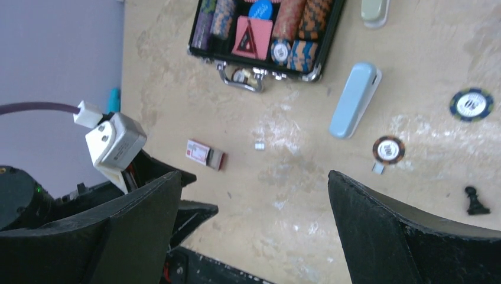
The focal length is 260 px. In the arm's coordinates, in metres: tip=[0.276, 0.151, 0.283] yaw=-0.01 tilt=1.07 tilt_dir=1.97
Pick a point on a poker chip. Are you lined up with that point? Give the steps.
Poker chip: pixel (472, 103)
Spot straight below the gripper: (365, 182)
Error right in the picture ≈ 0.126 m
Error up in the picture ≈ 0.093 m
Picture right, in the arm's axes = (cos(yaw), sin(yaw)) = (cos(-0.01), sin(-0.01)) = (1.000, -0.010)
Picture up, in the arm's axes = (-sin(yaw), cos(yaw)) = (0.010, 1.000)
Move = error right × picture right + error up × picture up = 0.126 × (1.000, -0.010) + 0.093 × (0.010, 1.000) = (0.127, 0.092) m
Target = tip + move = (0.276, 0.151) + (0.127, 0.092) = (0.403, 0.243) m
Distance to move = √(0.127² + 0.092²) = 0.157 m
Lined up (within 0.02 m)? 0.157 ≥ 0.02, so no
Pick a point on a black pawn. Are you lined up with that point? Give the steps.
Black pawn: pixel (477, 209)
Spot straight below the gripper: (365, 182)
Error right in the picture ≈ 0.120 m
Error up in the picture ≈ -0.029 m
Picture right, in the arm's axes = (cos(yaw), sin(yaw)) = (cos(-0.01), sin(-0.01)) = (1.000, -0.010)
Picture up, in the arm's axes = (-sin(yaw), cos(yaw)) = (0.010, 1.000)
Move = error right × picture right + error up × picture up = 0.120 × (1.000, -0.010) + (-0.029) × (0.010, 1.000) = (0.120, -0.030) m
Target = tip + move = (0.276, 0.151) + (0.120, -0.030) = (0.396, 0.121) m
Distance to move = √(0.120² + (-0.030)²) = 0.124 m
Lined up (within 0.02 m)? 0.124 ≥ 0.02, so no
